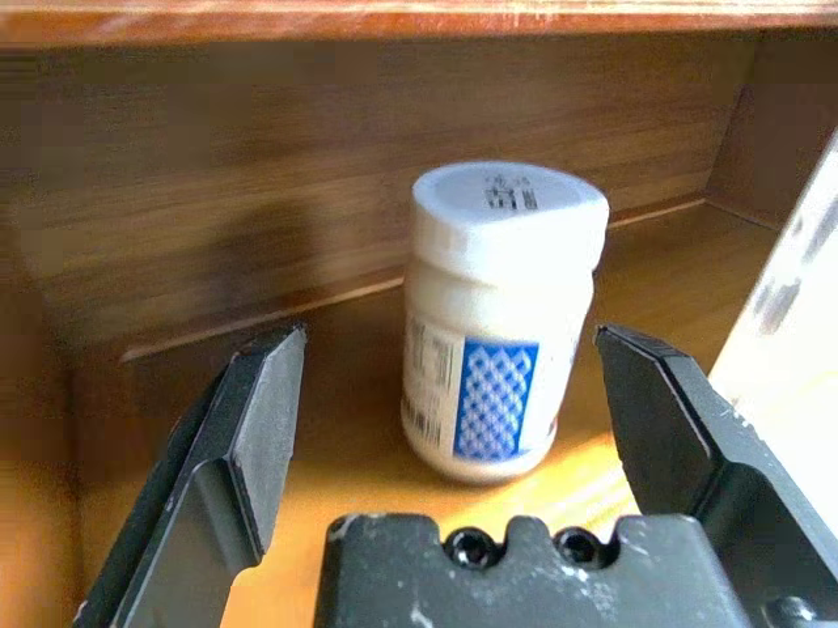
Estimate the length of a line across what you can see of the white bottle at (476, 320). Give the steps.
Physical size ≈ 5.4 cm
Opposite edges: (408, 315), (579, 329)
Size in pixels = √((579 − 408)² + (329 − 315)²) = 172 px
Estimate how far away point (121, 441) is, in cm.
19.3
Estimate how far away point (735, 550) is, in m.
0.07
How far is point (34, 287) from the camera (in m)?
0.20
